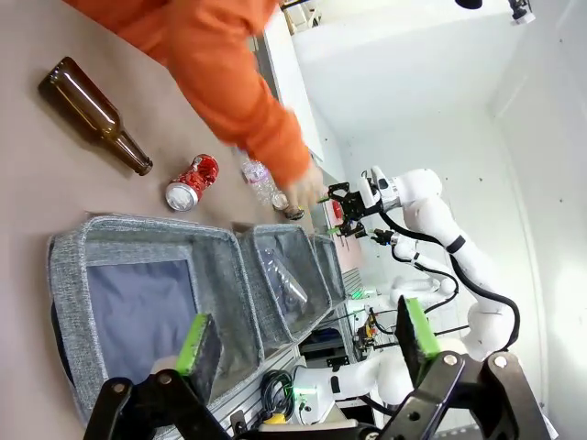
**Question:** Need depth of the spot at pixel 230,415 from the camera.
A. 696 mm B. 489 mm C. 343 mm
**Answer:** A

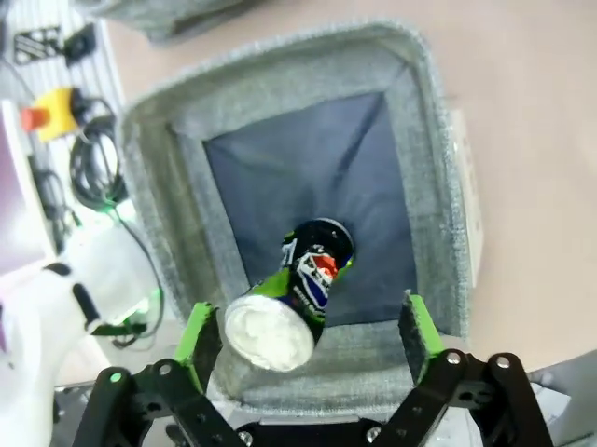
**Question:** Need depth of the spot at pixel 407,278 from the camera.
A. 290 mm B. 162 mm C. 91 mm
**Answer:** A

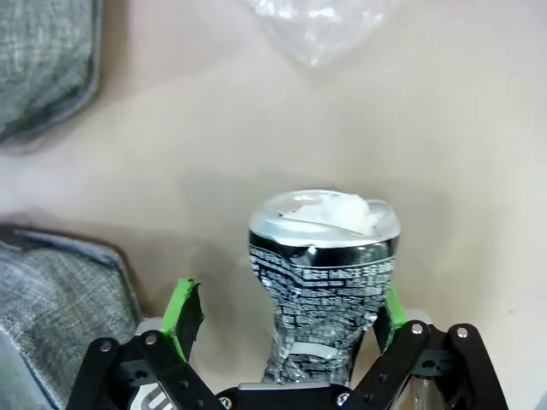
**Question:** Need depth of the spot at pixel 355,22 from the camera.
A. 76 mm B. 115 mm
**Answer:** B

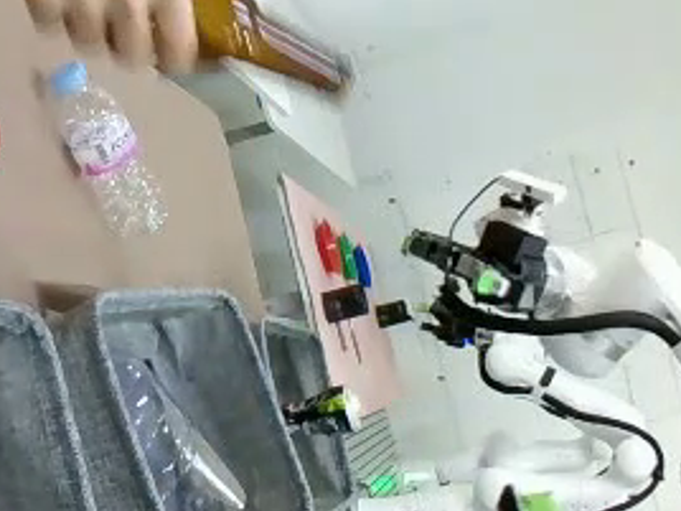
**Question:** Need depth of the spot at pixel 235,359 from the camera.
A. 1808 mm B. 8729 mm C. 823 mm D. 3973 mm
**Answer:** C

